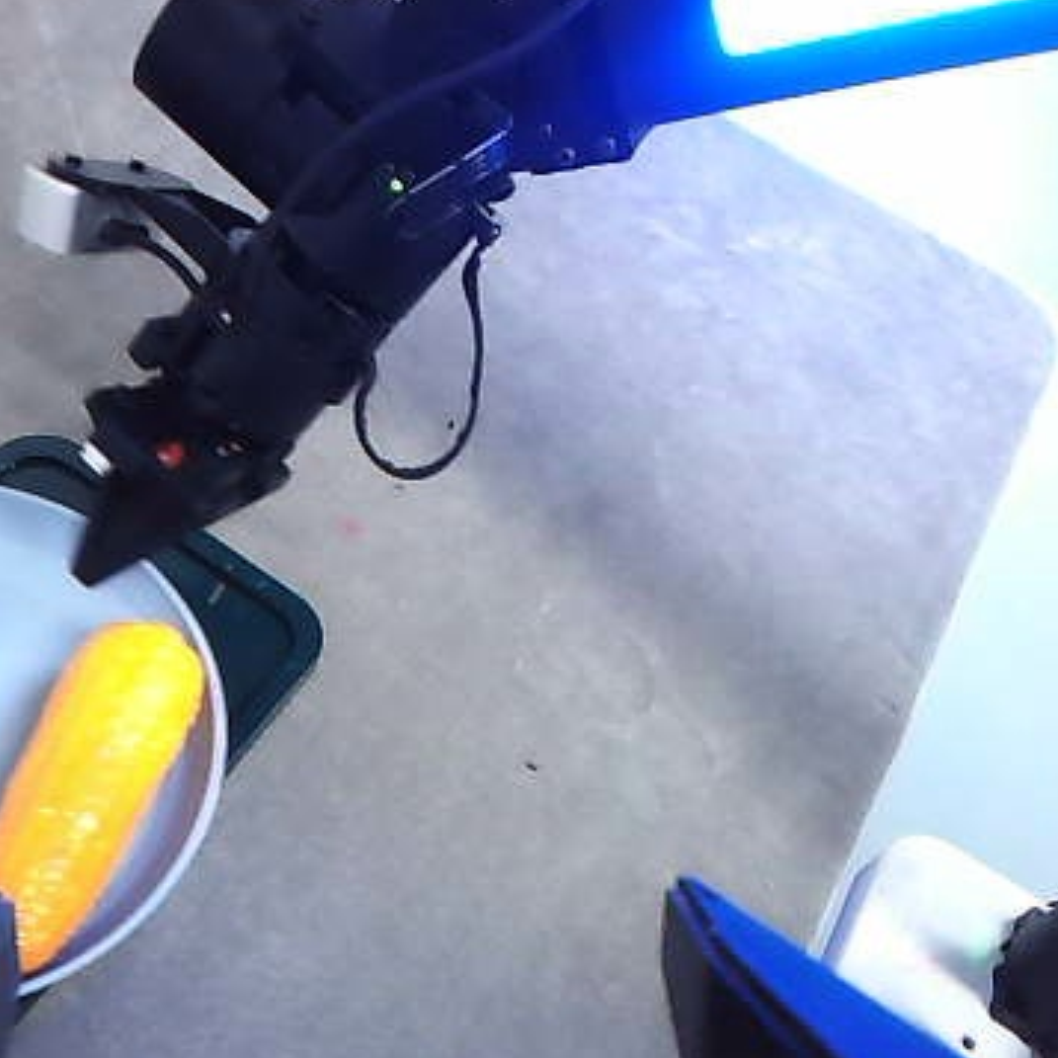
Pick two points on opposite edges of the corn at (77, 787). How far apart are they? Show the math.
Physical span ≈ 4.6 cm
Edge pixels: (22, 758), (137, 820)
Apparent span = √((137 - 22)² + (820 - 758)²) = 131 px
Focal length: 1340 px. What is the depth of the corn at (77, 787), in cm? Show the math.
Depth = focal length × physical span / apparent span = 1340 × 4.6 / 131 = 47.1 cm
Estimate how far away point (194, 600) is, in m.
0.562
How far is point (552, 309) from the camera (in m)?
0.740
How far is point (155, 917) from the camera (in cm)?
47.9
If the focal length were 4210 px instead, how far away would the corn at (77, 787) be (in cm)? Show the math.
Depth = focal length × physical span / apparent span = 4210 × 4.6 / 131 = 147.8 cm
